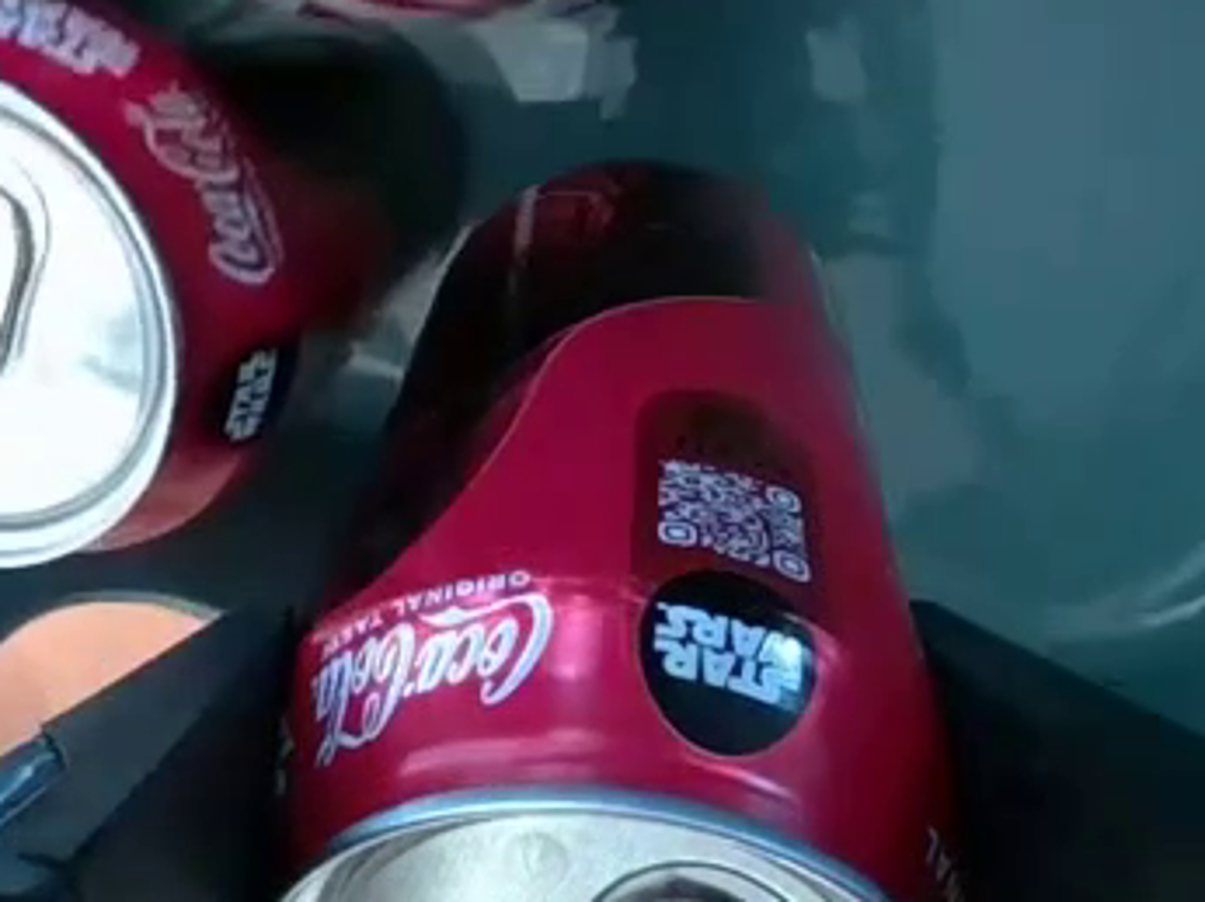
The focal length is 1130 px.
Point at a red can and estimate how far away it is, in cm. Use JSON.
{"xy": [618, 659], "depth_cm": 7.6}
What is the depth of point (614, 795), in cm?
7.1
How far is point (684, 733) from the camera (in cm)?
7.3
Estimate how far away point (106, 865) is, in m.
0.065
